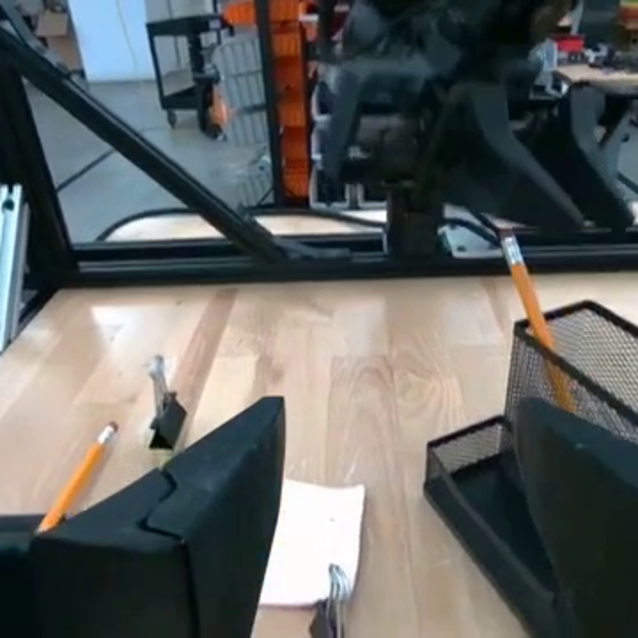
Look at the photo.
### Compute the depth of the orange pencil at (91, 459) in camera coordinates. Answer in meters.
0.352

### Which way should I jog the tool to line it up with the binder clip at (162, 435), left or right?
left

### In the image from the wrist camera, what shift lines the gripper up on the orange pencil at (91, 459)? Answer in meters.
left 0.167 and down 0.148

